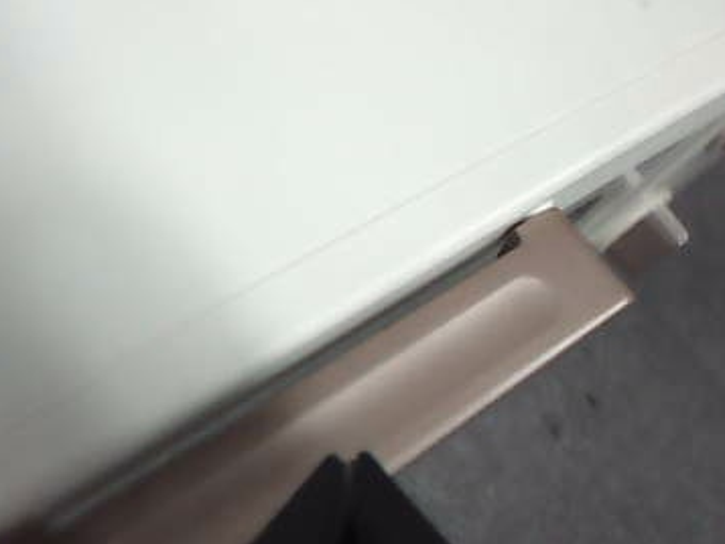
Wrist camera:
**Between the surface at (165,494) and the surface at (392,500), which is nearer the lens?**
The surface at (392,500), it seems.

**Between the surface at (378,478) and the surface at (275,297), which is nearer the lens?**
The surface at (378,478), it seems.

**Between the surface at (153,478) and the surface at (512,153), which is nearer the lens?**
The surface at (153,478), it seems.

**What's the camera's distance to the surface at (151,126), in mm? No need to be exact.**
Somewhere near 168 mm.

